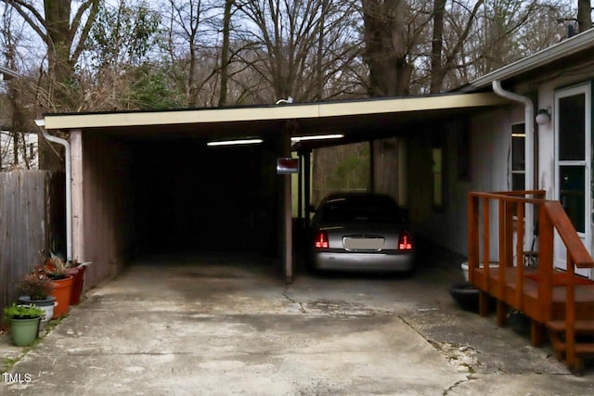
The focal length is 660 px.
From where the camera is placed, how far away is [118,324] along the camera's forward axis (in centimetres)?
702

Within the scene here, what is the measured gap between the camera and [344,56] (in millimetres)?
19094

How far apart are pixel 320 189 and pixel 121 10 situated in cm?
1113

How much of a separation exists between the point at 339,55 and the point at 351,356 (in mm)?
14377

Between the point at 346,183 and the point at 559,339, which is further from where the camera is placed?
the point at 346,183

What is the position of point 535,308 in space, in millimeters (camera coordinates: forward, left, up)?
(5703, -2073, -958)

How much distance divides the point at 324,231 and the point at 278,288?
3.58 ft

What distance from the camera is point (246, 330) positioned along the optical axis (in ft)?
22.2

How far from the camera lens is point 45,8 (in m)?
15.6

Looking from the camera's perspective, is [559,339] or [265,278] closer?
[559,339]

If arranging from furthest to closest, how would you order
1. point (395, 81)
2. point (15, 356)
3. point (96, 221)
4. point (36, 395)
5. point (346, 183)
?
point (346, 183) > point (395, 81) > point (96, 221) > point (15, 356) > point (36, 395)

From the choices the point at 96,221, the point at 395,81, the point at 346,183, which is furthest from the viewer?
the point at 346,183

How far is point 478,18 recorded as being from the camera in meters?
18.8

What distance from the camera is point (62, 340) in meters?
6.28

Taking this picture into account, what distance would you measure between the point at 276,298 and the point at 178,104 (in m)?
9.65

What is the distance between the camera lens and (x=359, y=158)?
79.7 feet

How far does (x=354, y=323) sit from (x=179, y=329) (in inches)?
73.4

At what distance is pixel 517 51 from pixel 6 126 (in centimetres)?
1357

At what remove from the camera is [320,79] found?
1919cm

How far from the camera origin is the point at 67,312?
737 centimetres

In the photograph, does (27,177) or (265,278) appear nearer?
(27,177)

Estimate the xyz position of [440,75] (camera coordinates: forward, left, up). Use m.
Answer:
(18.98, -4.14, 3.54)

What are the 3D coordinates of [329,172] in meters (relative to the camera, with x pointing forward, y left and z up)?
(25.27, -1.27, 0.96)
